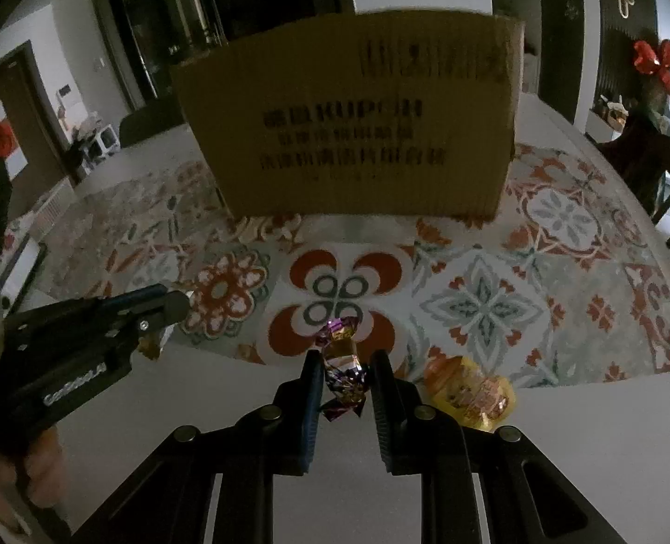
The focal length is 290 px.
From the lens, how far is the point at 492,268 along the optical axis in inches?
6.62

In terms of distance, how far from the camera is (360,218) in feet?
0.723

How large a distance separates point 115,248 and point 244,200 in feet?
0.705

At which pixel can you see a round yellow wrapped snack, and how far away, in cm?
(475, 390), 10.8 cm

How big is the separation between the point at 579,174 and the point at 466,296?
0.236m

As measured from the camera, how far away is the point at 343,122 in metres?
0.161

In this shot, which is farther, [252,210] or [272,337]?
[252,210]

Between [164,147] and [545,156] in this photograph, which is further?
[164,147]

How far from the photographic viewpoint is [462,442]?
2.37 inches

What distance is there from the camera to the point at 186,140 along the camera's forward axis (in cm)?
50.8

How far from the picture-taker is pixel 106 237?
32.1 centimetres

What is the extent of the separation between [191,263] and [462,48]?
25.3 centimetres

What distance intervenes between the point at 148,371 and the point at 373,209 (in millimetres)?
208

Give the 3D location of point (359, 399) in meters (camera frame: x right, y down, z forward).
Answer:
(0.009, 0.049, 0.103)

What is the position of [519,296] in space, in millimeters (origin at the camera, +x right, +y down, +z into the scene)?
(114, 15, 151)

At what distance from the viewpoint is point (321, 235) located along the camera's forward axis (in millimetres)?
217

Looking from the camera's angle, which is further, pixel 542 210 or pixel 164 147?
pixel 164 147

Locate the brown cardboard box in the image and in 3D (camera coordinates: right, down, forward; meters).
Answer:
(356, 119), at (0.012, -0.093, 0.157)

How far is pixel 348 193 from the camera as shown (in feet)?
0.681

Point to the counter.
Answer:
[598,416]
